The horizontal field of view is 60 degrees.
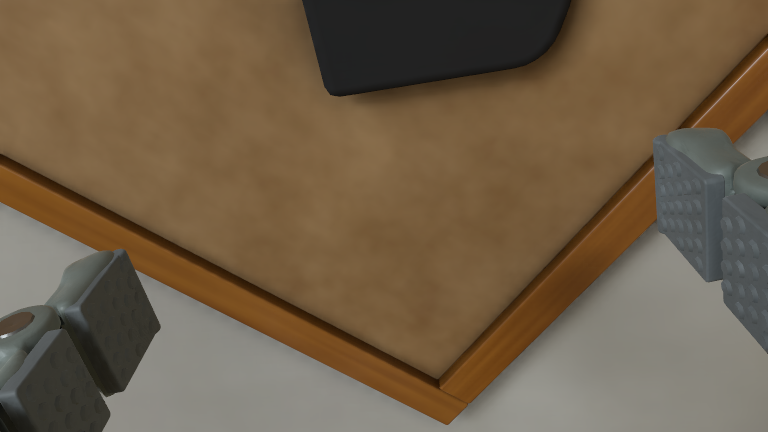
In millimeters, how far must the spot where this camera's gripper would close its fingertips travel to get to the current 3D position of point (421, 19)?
122

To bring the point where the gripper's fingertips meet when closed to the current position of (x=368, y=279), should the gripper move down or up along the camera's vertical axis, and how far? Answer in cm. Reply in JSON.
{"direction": "down", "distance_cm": 2.6}

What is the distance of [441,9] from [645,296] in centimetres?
18.4

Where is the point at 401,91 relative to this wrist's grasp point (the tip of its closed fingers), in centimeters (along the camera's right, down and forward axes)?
(0.6, -5.6, 12.6)

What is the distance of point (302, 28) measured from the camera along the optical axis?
0.866ft

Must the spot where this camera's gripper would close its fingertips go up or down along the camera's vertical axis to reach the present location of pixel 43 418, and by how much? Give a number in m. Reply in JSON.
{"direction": "down", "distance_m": 0.029}

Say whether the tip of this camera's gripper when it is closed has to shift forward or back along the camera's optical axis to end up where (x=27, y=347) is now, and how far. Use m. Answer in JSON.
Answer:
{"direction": "back", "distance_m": 0.028}

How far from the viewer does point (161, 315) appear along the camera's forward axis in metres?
0.355

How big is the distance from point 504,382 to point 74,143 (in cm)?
24.8

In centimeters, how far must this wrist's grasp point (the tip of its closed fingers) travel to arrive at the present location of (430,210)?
15.5

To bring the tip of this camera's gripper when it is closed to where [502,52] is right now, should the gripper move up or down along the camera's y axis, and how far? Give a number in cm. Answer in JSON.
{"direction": "up", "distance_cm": 6.6}

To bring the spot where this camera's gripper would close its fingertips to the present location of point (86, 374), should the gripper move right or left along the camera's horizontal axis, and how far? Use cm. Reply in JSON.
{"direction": "left", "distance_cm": 5.7}

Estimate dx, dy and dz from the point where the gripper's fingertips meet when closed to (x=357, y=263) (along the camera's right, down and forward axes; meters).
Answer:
(-0.014, 0.018, 0.170)

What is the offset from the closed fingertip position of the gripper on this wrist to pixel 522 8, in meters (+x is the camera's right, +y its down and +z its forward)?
(0.049, -0.080, 0.092)

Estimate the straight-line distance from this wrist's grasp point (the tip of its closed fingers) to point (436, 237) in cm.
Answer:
16.2

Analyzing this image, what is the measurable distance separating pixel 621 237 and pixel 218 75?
18.8cm

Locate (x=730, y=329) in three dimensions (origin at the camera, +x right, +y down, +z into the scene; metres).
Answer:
(0.177, 0.058, 0.342)

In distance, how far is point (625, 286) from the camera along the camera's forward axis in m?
0.331

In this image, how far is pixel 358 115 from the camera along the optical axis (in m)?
0.281

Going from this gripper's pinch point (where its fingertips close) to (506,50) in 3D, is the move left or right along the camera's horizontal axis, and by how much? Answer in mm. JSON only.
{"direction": "right", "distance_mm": 44}
